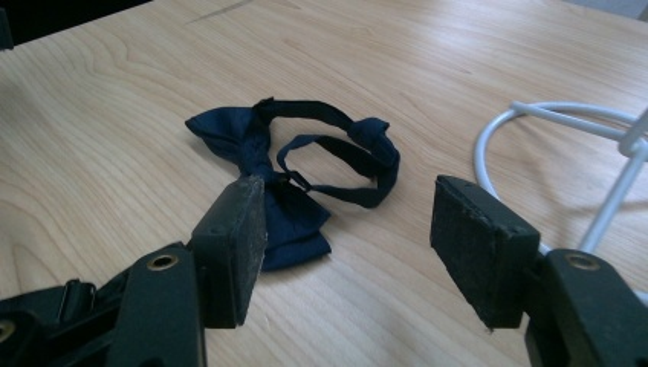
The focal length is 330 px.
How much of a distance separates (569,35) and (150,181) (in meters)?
0.35

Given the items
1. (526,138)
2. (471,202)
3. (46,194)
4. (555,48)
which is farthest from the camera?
(555,48)

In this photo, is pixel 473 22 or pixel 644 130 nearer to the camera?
pixel 644 130

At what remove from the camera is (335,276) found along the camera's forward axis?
147 mm

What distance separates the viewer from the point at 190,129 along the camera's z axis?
0.643 feet

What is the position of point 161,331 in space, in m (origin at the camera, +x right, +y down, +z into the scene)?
(-0.024, 0.022, 0.050)

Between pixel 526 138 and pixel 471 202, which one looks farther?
pixel 526 138

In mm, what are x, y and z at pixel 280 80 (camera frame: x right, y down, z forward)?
(-31, -76, 244)

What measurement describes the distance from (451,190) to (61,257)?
171 millimetres

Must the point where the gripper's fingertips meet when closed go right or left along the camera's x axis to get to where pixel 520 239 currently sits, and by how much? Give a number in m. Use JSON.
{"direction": "right", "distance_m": 0.032}

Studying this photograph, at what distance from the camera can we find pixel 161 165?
0.19 metres

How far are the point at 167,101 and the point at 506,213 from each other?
223 millimetres

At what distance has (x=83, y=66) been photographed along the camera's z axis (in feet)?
0.85

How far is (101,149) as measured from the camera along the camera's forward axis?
0.653ft

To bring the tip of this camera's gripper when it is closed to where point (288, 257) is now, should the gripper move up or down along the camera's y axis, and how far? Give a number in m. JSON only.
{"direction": "down", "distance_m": 0.026}

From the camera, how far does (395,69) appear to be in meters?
0.25

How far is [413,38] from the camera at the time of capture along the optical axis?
0.927 ft

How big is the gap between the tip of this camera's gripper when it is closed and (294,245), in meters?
0.05

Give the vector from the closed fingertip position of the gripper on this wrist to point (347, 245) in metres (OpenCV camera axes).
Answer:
(0.003, 0.023, 0.044)

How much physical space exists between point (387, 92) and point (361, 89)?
0.060ft

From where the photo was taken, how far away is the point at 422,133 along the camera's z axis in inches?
8.10

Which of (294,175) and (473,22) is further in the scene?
(473,22)

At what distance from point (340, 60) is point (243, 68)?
0.07 m

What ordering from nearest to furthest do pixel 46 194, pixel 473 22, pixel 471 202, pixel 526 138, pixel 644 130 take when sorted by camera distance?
pixel 471 202, pixel 644 130, pixel 46 194, pixel 526 138, pixel 473 22

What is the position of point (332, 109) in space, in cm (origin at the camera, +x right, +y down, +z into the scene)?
(0.5, -4.2, 18.9)

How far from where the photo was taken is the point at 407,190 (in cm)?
17.7

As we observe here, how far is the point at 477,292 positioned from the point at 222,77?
8.98 inches
